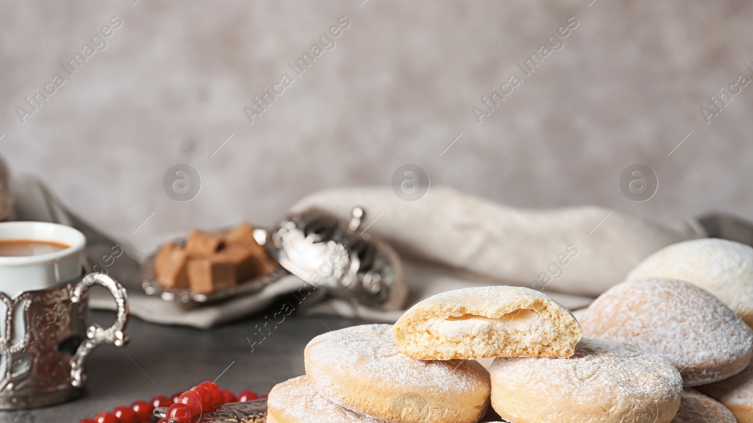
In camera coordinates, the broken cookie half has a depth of 439 mm.
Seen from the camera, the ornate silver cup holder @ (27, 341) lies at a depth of 524 mm.
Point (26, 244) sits 551 mm from the camera.
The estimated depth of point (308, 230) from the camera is 642 mm.
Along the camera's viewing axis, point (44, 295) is 523 mm out.
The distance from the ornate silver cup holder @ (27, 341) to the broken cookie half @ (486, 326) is 195 mm.
